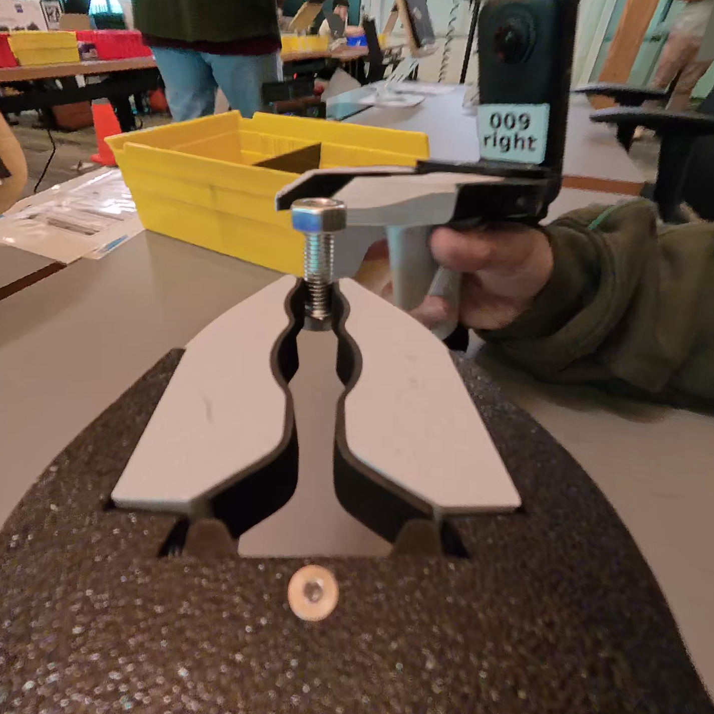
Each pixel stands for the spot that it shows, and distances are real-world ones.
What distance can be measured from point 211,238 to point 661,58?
472.0 centimetres

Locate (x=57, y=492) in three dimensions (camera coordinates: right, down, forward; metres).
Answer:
(-0.048, 0.021, 0.062)

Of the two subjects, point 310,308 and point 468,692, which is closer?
point 468,692

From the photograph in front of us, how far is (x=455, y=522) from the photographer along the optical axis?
6.6 cm

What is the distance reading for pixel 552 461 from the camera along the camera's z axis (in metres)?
0.076

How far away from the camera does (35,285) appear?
0.342 metres

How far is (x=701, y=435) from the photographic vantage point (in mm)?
272

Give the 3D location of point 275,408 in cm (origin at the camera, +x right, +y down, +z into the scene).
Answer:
(-1.7, 1.0, 7.9)

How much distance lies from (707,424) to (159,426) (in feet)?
1.061

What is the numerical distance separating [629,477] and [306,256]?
222 millimetres

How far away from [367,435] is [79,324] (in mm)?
327

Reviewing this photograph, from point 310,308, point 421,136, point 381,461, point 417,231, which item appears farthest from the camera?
point 421,136

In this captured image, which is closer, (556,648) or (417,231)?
(556,648)

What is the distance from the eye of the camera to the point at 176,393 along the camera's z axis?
7.9 cm

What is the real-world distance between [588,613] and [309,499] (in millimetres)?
173

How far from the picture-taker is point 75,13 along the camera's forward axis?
340.5 cm

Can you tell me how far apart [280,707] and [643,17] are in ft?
13.969

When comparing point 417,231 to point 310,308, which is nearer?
point 310,308

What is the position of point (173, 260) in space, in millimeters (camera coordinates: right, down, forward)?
(-194, -102, 393)

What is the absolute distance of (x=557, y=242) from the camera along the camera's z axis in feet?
0.783

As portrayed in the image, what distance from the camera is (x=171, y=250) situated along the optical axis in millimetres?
410

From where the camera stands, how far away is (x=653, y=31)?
4094 mm

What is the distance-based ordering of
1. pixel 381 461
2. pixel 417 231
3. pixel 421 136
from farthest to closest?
pixel 421 136
pixel 417 231
pixel 381 461
